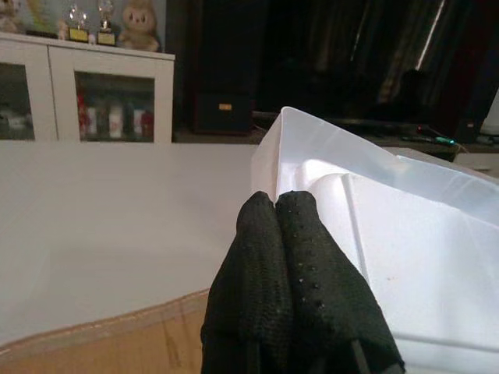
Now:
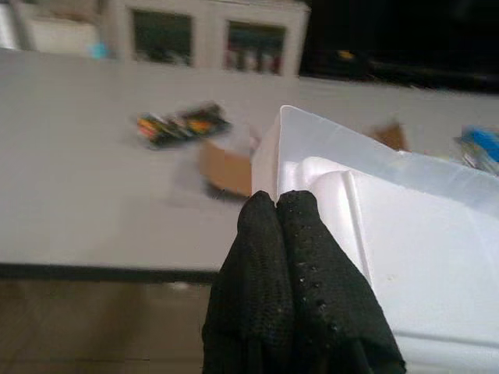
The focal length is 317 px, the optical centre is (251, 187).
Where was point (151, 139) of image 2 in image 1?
out of view
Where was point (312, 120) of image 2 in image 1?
moved
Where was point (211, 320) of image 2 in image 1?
on the gripper
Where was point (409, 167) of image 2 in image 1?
moved
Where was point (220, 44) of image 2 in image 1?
[69, 102]
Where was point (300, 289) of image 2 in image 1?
on the gripper
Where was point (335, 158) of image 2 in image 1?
moved
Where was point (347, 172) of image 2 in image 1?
moved
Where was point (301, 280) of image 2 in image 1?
on the gripper
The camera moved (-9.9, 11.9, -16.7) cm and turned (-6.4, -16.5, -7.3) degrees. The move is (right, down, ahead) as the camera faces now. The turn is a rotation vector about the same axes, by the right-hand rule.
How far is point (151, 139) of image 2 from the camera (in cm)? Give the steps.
Match in image 1: out of view, so can't triangulate
Depth by eye: about 35.4 cm
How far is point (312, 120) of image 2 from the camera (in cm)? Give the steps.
Match in image 1: it moved, so can't triangulate
Depth by eye: about 15.0 cm
